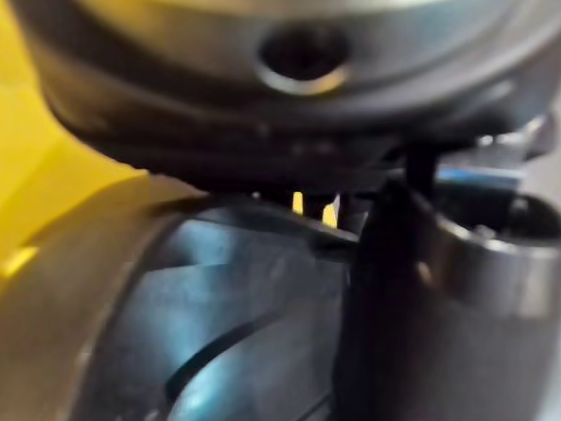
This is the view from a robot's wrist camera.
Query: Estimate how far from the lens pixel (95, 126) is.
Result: 5.7 cm
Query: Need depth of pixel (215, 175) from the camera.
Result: 7.2 cm
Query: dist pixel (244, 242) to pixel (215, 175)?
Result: 3.3 cm
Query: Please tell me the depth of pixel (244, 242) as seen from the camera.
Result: 9.8 cm
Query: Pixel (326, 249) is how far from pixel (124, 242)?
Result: 7.0 cm
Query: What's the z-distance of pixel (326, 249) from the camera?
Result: 11.2 cm
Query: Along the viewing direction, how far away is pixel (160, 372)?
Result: 8.7 cm
